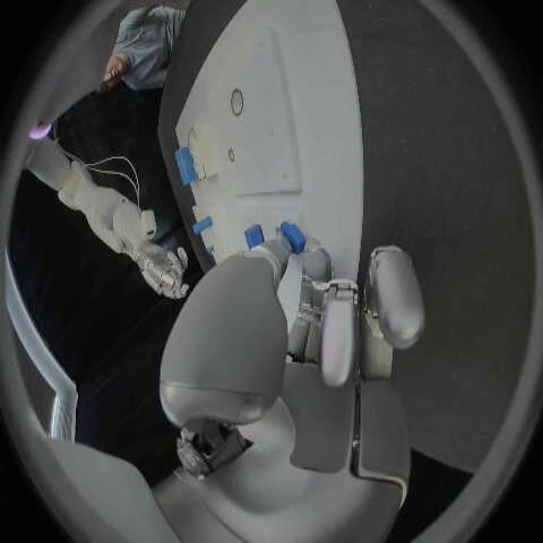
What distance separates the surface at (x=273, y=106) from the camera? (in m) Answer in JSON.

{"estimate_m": 0.096}

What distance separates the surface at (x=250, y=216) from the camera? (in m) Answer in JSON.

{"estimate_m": 0.190}

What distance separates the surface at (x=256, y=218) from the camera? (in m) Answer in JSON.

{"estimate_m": 0.182}

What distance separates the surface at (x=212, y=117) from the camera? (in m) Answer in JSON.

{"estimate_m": 0.151}

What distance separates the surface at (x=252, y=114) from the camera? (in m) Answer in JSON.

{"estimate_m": 0.111}

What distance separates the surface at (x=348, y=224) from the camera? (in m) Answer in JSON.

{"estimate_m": 0.108}

